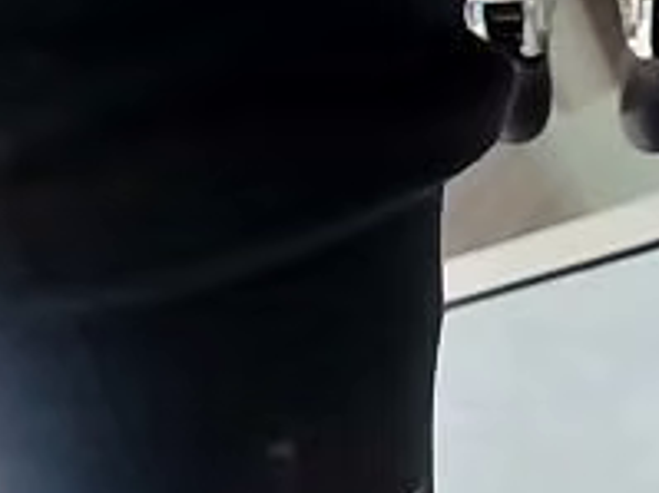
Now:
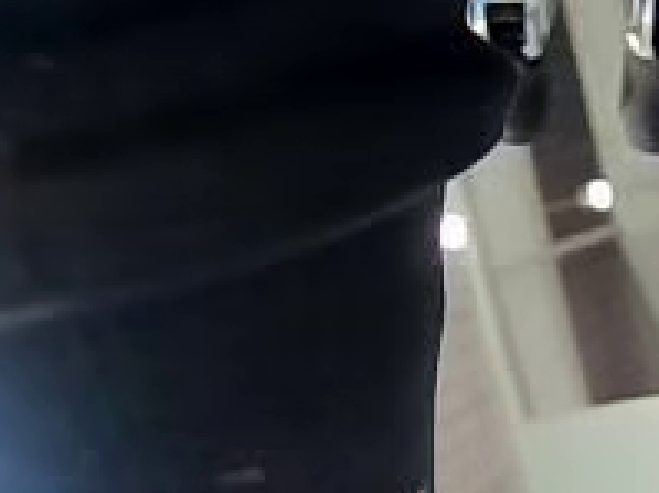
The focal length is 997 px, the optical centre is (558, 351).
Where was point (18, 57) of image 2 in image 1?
on the gripper
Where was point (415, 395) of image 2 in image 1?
on the gripper
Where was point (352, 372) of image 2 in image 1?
on the gripper
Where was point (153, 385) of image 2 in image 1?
on the gripper
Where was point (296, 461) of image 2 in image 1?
on the gripper
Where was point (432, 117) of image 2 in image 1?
on the gripper
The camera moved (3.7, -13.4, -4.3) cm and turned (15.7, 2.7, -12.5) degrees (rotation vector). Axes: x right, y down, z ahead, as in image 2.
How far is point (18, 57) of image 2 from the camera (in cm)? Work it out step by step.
Match in image 1: it moves with the camera, so can't triangulate
Estimated depth ≈ 4.8 cm
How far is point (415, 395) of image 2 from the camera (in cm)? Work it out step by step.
Match in image 1: it moves with the camera, so can't triangulate
Estimated depth ≈ 6.8 cm
